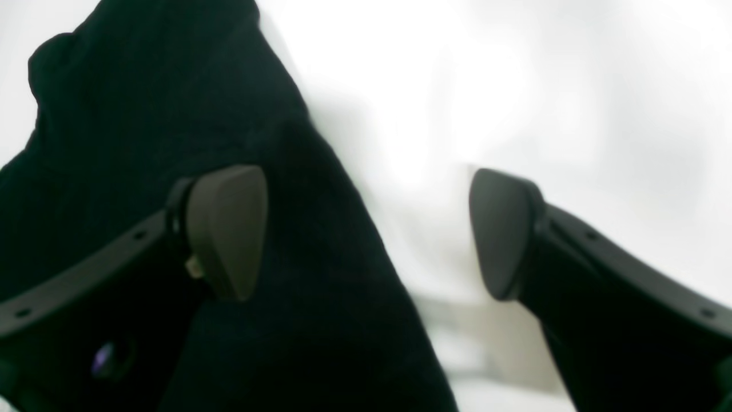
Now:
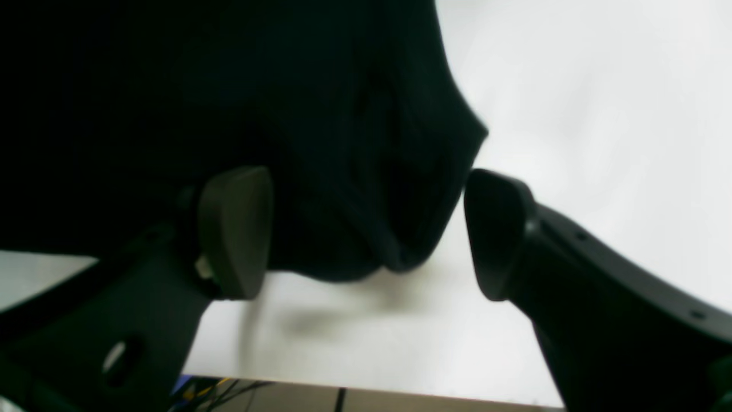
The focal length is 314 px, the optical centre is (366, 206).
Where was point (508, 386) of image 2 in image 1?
out of view
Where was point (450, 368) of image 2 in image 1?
out of view
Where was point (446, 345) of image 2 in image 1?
out of view
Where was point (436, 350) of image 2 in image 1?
out of view
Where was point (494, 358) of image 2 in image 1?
out of view
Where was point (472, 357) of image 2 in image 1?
out of view
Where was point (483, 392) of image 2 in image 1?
out of view
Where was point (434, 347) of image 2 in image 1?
out of view
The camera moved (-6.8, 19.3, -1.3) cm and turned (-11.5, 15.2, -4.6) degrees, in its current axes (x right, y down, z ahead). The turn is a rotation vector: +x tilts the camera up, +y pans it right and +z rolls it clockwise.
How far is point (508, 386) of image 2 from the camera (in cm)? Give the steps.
Same point in image 1: out of view, so can't triangulate
Depth ≈ 18.2 cm
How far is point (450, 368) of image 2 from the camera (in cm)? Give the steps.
Same point in image 1: out of view, so can't triangulate
Depth ≈ 18.4 cm
